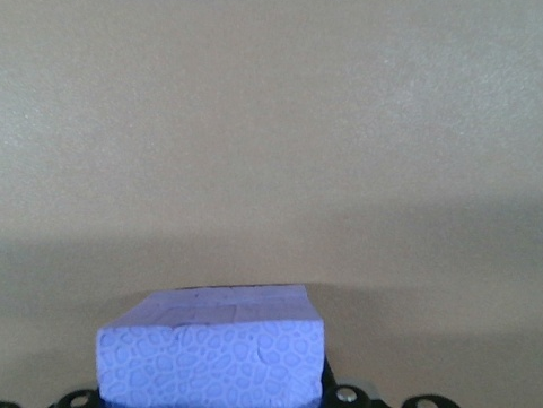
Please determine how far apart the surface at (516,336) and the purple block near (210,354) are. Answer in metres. 0.131
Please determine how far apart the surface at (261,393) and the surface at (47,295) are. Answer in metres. 0.110
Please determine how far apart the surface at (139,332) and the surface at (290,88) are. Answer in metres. 0.108
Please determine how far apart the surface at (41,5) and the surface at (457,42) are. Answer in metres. 0.168
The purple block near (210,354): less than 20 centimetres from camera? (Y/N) Y
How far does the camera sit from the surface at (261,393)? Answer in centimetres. 11.7
